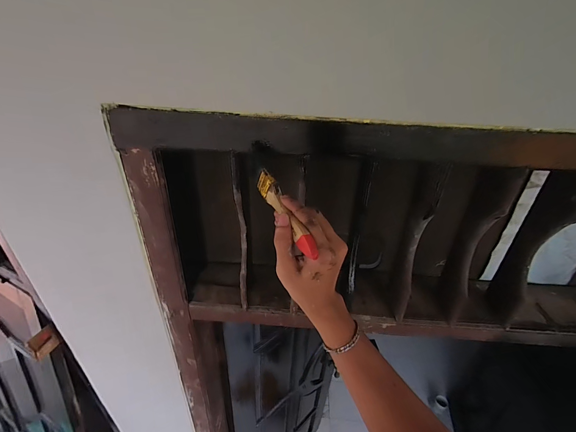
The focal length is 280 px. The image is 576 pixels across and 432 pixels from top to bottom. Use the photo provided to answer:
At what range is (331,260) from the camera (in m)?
0.29

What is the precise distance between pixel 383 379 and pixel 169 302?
0.42 m

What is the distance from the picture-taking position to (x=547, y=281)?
2.056ft

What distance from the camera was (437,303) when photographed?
552 mm

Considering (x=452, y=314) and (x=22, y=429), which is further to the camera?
(x=22, y=429)

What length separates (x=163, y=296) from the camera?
546 millimetres

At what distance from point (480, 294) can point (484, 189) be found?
0.30m

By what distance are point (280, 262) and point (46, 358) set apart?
772mm

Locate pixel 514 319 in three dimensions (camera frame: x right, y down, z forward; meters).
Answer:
(0.425, 0.195, 0.517)

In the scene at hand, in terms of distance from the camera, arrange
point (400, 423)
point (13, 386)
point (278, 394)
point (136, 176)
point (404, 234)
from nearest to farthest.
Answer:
point (400, 423)
point (136, 176)
point (404, 234)
point (13, 386)
point (278, 394)

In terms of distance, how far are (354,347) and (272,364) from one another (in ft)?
4.93

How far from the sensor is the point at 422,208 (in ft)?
1.45

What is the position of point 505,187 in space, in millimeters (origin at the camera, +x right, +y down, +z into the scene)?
(306, -40, 387)

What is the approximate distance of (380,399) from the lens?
0.30m

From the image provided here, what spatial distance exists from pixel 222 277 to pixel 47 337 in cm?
43.9

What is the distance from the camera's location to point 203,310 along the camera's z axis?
56.1 cm

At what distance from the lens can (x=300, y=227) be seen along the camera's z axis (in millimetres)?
291

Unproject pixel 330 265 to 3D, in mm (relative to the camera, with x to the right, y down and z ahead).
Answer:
(45, 53, 293)

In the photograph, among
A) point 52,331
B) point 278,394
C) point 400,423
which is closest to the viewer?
point 400,423

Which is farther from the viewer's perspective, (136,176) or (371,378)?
(136,176)

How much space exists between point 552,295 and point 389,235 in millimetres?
359

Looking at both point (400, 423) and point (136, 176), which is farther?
point (136, 176)

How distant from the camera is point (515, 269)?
507 millimetres
